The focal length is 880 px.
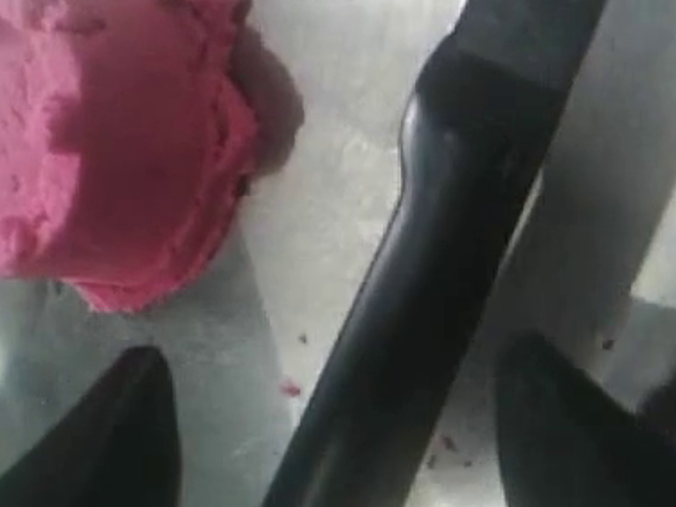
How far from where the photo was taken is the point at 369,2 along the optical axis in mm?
153

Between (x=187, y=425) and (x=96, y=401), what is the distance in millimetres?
88

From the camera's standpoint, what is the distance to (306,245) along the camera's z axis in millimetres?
164

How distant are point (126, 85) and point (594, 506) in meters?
0.11

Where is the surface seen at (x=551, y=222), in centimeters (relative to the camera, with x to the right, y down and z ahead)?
(3.2, -0.5, 13.6)

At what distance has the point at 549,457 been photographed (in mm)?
91

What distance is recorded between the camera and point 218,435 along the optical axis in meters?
0.18

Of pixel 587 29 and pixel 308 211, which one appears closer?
pixel 587 29

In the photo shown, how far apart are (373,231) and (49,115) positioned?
59 mm

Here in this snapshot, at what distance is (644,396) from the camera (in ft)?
0.42

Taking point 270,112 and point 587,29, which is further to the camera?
point 270,112

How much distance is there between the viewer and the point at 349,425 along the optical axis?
124mm

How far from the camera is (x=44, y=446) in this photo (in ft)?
0.29

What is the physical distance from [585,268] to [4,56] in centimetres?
11.1

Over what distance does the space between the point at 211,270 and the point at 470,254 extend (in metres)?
0.07

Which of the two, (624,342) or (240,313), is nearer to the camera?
(624,342)

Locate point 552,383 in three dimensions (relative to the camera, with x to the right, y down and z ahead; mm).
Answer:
(25, 15, 105)

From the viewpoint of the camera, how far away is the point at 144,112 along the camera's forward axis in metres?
0.16

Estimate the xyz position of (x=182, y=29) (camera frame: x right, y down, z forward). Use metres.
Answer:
(-0.029, -0.042, 0.164)

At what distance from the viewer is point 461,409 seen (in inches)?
4.41

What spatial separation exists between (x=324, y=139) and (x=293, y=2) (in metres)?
0.03
